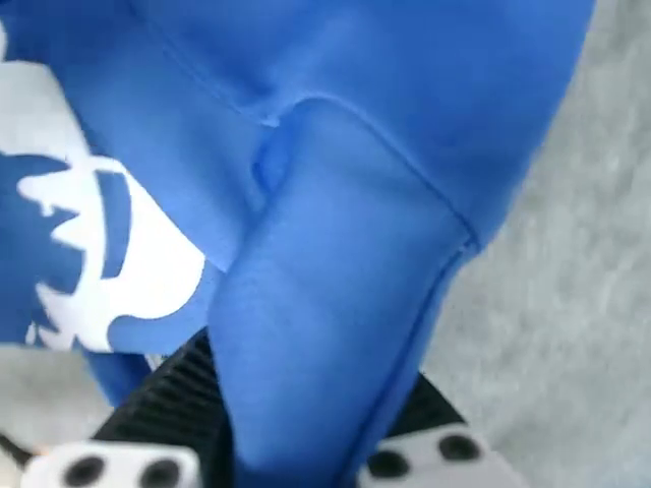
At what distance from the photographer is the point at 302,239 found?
0.08 m

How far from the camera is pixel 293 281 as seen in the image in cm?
8.2

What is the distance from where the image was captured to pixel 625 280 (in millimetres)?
182

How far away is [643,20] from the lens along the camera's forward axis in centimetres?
13.2

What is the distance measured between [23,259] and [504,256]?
6.89 inches

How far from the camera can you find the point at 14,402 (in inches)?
9.45

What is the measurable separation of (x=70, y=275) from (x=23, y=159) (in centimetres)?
4.2

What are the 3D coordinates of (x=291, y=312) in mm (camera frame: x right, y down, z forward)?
(-5, 13, 81)

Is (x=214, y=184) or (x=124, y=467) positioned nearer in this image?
(x=124, y=467)

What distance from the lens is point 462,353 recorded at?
207 mm

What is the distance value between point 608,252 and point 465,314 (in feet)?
0.19

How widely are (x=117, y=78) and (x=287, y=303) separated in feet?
0.30

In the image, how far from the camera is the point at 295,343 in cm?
8.1

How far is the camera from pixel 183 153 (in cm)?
13.6

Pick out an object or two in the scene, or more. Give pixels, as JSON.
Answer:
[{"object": "blue shirt", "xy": [336, 203]}]

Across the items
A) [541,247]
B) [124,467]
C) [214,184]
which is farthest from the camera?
[541,247]

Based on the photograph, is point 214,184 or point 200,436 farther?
point 214,184

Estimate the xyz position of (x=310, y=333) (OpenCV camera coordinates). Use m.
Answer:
(-0.002, 0.017, 0.081)
